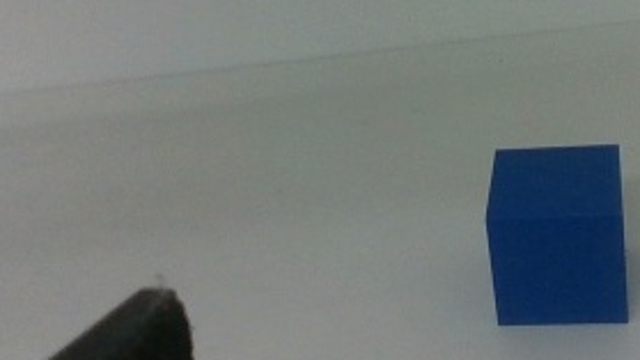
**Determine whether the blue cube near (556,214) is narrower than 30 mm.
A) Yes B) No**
B

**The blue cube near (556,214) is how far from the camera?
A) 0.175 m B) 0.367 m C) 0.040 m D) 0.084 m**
B

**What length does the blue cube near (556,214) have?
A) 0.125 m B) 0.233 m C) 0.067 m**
C

